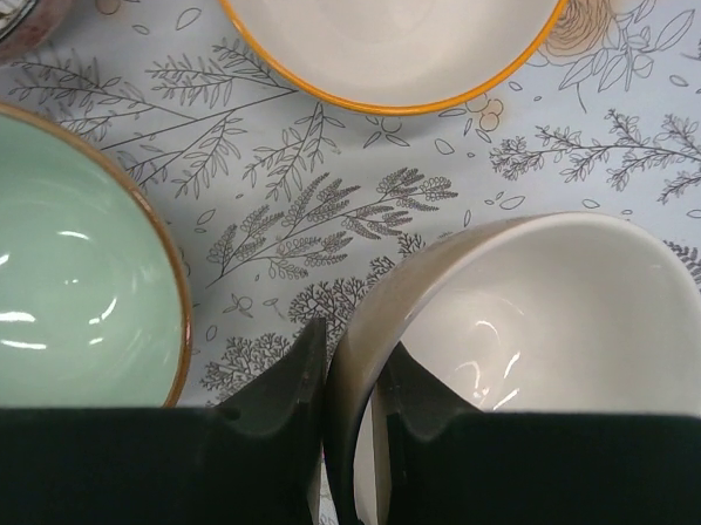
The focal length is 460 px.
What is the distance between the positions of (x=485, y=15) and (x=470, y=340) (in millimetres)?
120

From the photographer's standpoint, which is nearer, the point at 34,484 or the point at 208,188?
the point at 34,484

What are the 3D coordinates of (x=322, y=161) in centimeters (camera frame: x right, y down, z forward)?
(-1.1, -4.1, 19.0)

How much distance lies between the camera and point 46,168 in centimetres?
14.4

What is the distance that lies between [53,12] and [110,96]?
4.5cm

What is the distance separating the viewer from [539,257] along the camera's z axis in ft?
0.47

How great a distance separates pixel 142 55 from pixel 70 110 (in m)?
0.04

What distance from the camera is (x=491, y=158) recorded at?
0.20m

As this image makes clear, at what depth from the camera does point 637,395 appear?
144mm

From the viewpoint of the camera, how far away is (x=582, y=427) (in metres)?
0.03

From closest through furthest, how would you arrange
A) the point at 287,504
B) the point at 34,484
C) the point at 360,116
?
1. the point at 34,484
2. the point at 287,504
3. the point at 360,116

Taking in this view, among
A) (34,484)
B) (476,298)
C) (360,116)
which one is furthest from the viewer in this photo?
(360,116)

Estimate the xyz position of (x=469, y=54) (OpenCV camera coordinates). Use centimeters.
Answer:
(4.3, -7.5, 16.7)

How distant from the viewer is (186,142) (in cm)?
18.4

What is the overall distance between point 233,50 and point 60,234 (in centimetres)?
9.5

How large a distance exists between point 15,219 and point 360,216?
128 mm

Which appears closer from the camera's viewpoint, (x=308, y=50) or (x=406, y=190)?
(x=308, y=50)

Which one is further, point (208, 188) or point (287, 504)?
point (208, 188)

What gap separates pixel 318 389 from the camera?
0.300 ft

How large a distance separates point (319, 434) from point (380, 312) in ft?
0.10

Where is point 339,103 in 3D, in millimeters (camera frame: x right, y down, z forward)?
(-3, -47, 137)

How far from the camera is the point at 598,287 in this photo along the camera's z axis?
0.463 ft

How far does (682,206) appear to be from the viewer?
20.5cm
